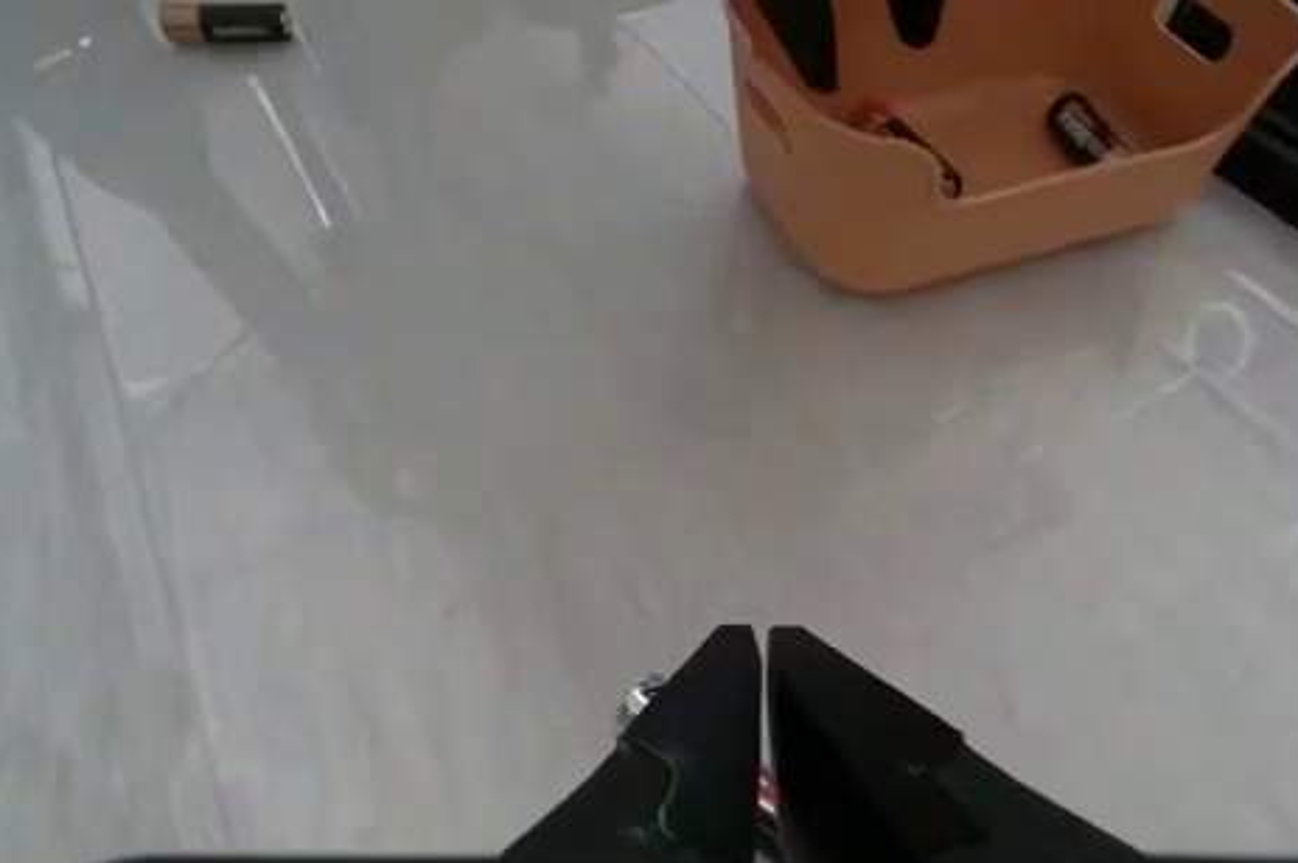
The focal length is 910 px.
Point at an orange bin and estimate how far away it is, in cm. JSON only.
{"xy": [890, 236], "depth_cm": 25.4}
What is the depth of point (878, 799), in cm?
6.4
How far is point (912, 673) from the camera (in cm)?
20.3
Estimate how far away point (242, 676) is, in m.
0.204
